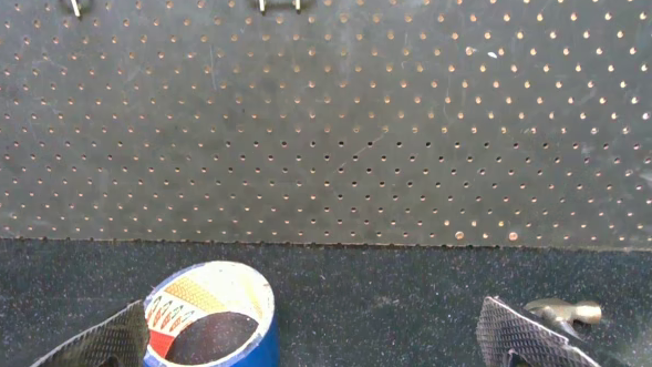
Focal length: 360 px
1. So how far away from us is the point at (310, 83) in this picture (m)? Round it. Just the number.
0.31
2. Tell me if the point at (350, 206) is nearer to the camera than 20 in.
yes
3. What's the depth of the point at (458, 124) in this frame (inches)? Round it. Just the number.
13
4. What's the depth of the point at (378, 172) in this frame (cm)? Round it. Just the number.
34
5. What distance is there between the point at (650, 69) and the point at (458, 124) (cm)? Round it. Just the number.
15
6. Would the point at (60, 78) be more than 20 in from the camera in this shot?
no
